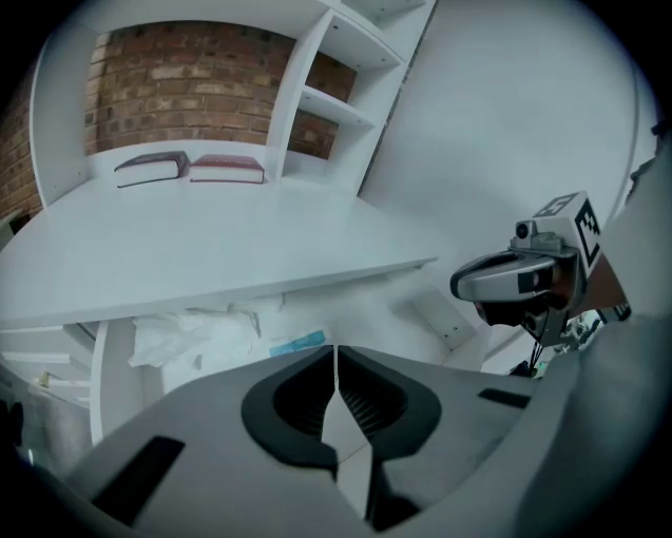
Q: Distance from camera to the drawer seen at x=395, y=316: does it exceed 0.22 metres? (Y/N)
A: Y.
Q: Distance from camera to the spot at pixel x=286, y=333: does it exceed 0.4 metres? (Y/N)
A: N.
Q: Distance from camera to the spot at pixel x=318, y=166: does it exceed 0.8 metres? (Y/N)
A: N.
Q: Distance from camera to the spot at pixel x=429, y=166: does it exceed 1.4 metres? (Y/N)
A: N.
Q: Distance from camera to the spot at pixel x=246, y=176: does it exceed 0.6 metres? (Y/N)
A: N.
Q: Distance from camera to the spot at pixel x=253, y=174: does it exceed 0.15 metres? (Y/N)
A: Y.
